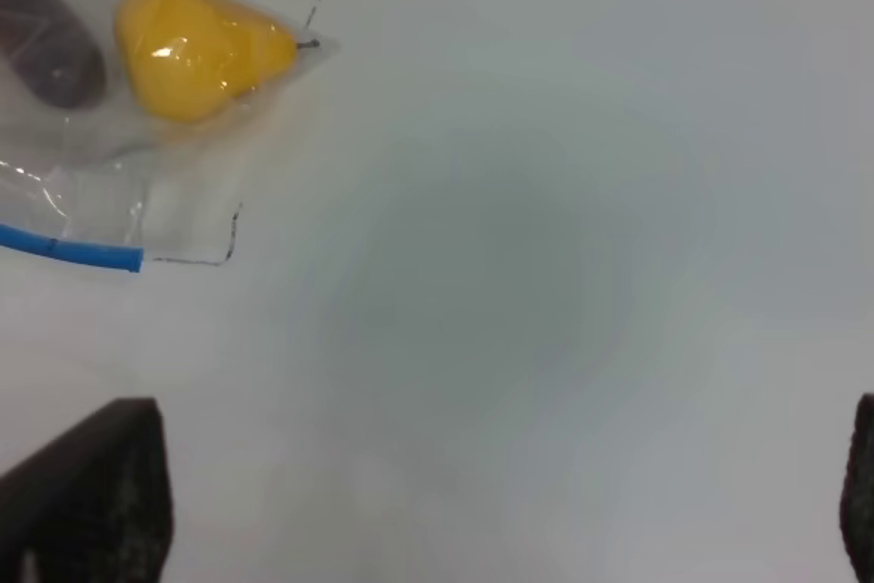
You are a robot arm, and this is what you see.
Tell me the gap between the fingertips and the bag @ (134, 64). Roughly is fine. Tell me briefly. Straight-line range from the fingertips to the bag: 43 centimetres.
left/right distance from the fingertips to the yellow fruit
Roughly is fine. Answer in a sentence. In the left-right direction, the yellow fruit is displaced from the claw by 15 centimetres left.
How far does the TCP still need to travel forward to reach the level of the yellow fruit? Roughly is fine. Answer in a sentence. The fingertips would draw level with the yellow fruit after a forward move of 39 centimetres.
